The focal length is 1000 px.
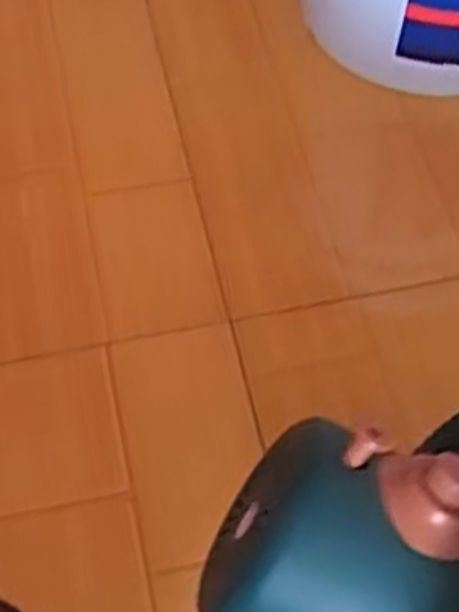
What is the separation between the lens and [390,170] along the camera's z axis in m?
0.960

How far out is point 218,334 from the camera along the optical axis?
2.482 feet

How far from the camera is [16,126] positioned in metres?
0.847

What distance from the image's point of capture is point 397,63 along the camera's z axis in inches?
34.35

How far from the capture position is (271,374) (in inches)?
30.02

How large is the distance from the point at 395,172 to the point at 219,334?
0.304 m

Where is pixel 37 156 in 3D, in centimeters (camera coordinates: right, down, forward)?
(-16.3, -12.7, 84.0)

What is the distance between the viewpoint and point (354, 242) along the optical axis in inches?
39.92

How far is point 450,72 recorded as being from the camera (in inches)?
34.74

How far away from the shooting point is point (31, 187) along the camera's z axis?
0.848 meters

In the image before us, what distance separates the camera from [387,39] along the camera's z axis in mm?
854

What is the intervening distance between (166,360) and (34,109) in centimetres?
25.6

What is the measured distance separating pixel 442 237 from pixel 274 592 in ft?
2.014

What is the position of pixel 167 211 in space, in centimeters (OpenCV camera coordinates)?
(-5.2, -8.0, 84.0)

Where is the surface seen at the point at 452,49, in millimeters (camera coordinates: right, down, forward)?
(191, -221, 853)
